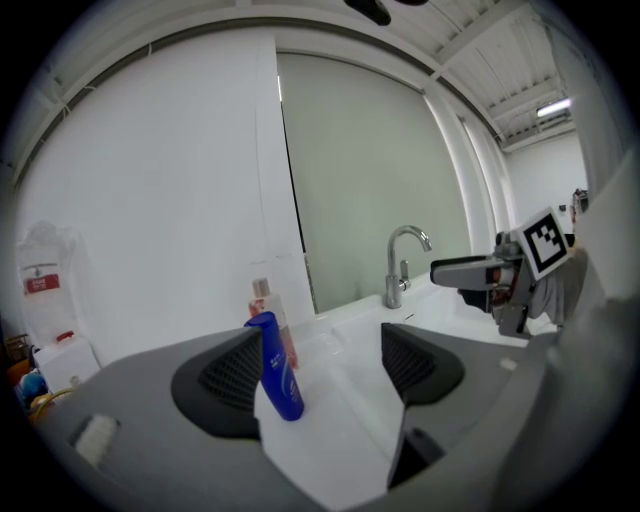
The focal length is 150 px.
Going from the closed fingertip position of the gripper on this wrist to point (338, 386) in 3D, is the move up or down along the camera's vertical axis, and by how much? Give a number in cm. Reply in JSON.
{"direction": "down", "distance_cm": 20.0}

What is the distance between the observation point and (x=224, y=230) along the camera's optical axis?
362 mm

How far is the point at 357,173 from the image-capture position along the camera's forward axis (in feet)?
2.168

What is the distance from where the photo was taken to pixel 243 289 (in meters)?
0.371

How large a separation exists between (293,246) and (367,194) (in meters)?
0.469

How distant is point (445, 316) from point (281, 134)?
87.0cm

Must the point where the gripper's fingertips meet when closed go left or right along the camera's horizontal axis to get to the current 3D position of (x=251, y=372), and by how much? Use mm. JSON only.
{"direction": "left", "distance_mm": 46}

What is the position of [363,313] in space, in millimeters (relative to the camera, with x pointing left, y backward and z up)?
(-129, -450, -191)

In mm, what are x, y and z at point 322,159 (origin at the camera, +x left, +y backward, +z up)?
(1, -609, 420)

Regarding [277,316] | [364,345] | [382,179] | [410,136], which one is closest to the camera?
[277,316]

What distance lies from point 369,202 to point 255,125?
55.9 centimetres

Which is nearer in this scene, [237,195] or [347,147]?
[237,195]

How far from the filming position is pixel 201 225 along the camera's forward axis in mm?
343

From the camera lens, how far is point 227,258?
36.2 centimetres

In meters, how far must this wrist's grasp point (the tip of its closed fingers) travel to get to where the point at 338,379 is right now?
0.243

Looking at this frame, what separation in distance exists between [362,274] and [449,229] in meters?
0.824

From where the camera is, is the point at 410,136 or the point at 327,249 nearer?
the point at 327,249

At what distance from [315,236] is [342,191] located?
9.48 inches

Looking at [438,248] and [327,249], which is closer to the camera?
[327,249]

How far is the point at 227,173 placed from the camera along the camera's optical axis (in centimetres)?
36.4

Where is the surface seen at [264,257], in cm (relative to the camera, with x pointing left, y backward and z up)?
(15.7, -39.1, -1.1)

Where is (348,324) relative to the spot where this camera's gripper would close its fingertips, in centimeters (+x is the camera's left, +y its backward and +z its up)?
(-6.7, -30.3, -15.5)

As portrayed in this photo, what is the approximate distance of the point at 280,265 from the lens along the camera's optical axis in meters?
0.402

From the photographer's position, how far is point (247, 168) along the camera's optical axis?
0.380 metres

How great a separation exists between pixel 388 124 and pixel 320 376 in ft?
4.220

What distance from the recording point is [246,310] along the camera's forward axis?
1.215 ft

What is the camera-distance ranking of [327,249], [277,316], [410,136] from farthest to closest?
1. [410,136]
2. [327,249]
3. [277,316]
